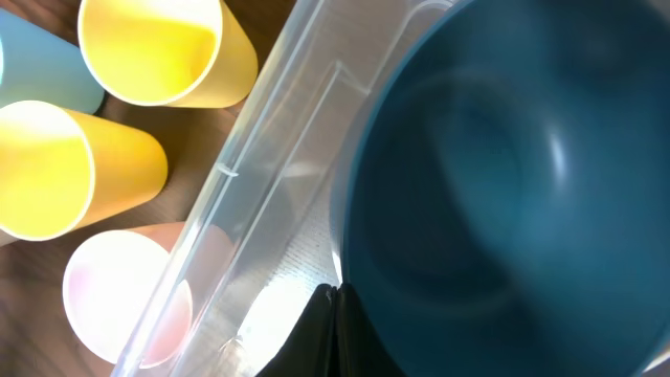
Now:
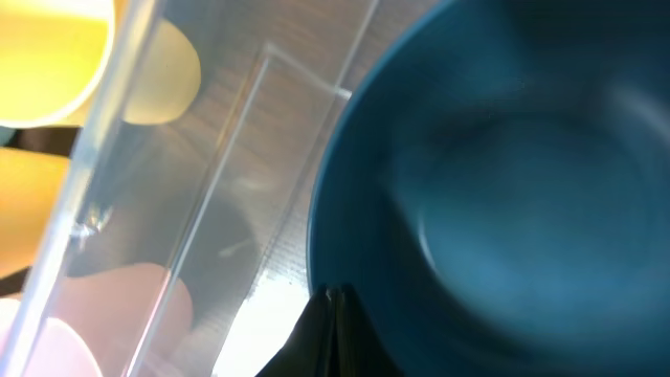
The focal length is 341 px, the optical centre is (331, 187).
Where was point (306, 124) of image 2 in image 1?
[341, 117]
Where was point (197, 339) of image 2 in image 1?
[237, 287]
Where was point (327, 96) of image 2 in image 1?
[361, 96]
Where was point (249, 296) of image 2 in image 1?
[283, 255]
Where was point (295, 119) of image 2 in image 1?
[333, 113]
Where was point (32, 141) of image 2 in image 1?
[113, 116]
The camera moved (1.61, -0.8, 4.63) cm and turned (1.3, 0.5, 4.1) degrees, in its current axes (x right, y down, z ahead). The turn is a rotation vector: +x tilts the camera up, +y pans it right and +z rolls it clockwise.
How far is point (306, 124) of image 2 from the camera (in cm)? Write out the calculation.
Same point in image 1: (341, 117)
Lens distortion: small
Without the rotation = (341, 117) rotated by (-1.3, -0.5, -4.1) degrees = (333, 125)
Parallax in x = 333 - 306 = 27 px
Pixels from centre = 333 - 331 = 2 px
Depth = (focal length * move right - pixels from centre * move ahead) / parallax = (341 * 1.61 - 2 * 4.63) / 27 = (549.01 - 9.26) / 27 = 539.75 / 27 = 20.0 cm
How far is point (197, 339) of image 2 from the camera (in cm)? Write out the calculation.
Same point in image 1: (237, 287)
Lens distortion: small
Without the rotation = (237, 287) rotated by (-1.3, -0.5, -4.1) degrees = (241, 302)
Parallax in x = 241 - 197 = 44 px
Pixels from centre = 241 - 331 = -90 px
Depth = (focal length * move right - pixels from centre * move ahead) / parallax = (341 * 1.61 - (-90) * 4.63) / 44 = (549.01 - (-416.7)) / 44 = 965.71 / 44 = 21.9 cm
